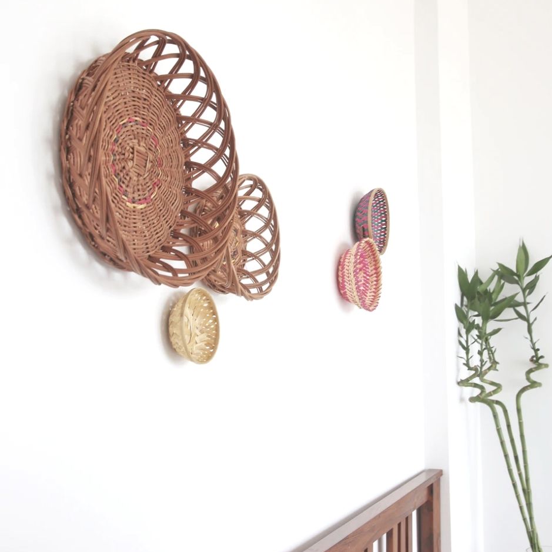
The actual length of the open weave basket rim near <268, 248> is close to 24 cm.
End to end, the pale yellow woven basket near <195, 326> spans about 13 cm.
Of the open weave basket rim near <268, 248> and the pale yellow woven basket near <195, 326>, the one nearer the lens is the pale yellow woven basket.
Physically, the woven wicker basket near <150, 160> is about 42 cm in length.
